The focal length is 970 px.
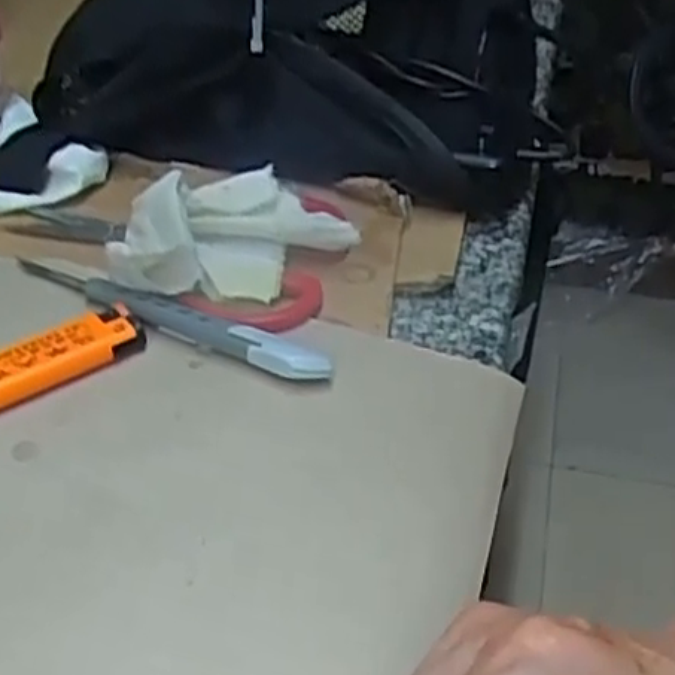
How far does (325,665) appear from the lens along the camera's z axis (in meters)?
0.316

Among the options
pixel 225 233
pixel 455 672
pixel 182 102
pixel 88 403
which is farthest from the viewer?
pixel 182 102

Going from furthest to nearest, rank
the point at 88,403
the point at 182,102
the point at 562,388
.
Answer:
the point at 562,388 → the point at 182,102 → the point at 88,403

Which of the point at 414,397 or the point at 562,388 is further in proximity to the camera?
the point at 562,388

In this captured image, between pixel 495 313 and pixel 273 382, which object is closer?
pixel 273 382

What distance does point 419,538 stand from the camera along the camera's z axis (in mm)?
356

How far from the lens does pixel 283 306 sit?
0.441m

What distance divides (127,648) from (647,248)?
150.1 centimetres

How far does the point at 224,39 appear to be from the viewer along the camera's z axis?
0.533 m

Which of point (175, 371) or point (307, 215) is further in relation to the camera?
point (307, 215)

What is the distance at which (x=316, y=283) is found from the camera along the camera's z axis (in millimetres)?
454

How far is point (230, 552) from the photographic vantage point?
345 mm

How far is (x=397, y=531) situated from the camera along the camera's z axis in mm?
358

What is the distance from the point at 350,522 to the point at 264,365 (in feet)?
0.269

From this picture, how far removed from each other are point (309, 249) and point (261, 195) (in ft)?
0.110

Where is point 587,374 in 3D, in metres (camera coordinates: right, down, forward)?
(0.421, 0.063, 1.615)

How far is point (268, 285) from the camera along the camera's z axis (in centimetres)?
44.4

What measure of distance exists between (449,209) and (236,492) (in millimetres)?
224

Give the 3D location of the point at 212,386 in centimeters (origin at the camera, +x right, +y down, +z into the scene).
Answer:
(-5.2, 2.1, 40.7)

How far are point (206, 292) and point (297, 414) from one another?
0.078 meters

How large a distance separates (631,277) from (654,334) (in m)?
0.147

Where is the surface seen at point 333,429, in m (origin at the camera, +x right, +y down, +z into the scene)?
(-0.002, 0.038, 0.392)

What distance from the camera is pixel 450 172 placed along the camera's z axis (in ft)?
1.653
